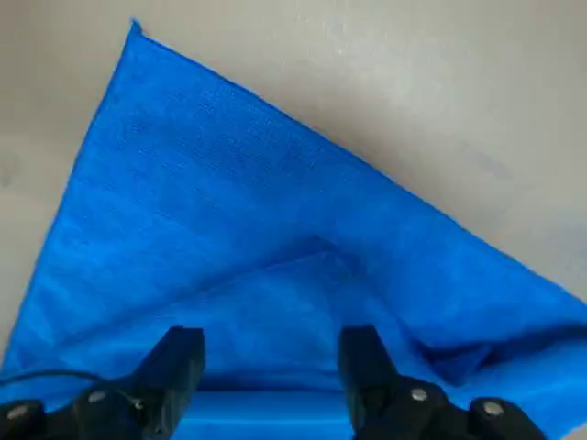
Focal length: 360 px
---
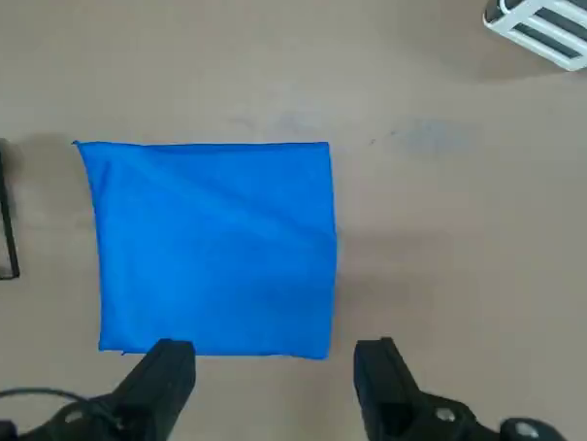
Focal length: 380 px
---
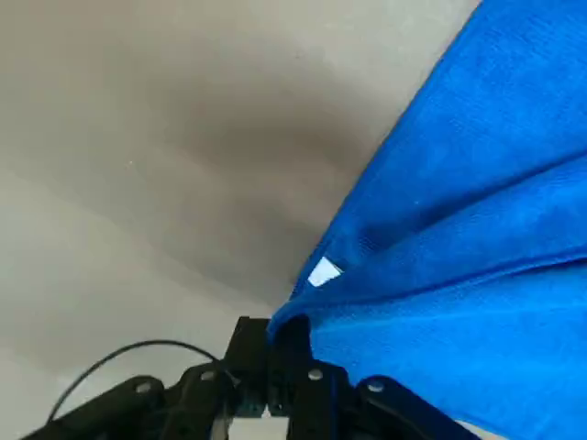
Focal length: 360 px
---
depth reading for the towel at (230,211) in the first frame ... 21.6 cm
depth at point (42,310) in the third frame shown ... 27.3 cm
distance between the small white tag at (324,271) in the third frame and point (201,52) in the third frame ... 14.1 cm
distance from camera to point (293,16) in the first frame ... 18.0 cm
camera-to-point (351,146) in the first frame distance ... 19.8 cm
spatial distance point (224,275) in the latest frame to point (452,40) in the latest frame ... 18.4 cm
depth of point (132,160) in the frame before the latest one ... 58.8 cm
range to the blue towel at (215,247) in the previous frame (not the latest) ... 60.2 cm
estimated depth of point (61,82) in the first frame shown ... 20.3 cm
